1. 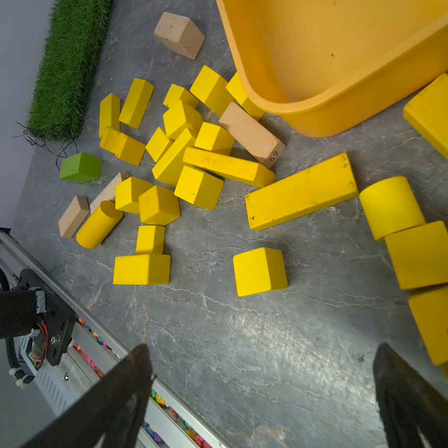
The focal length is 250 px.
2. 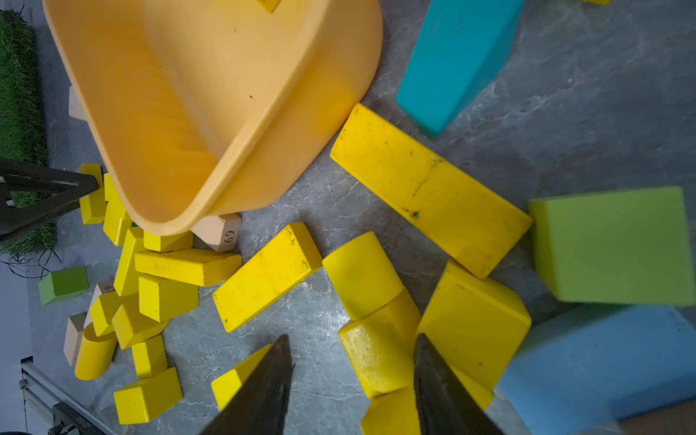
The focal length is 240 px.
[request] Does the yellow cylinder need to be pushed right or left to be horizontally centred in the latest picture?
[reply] right
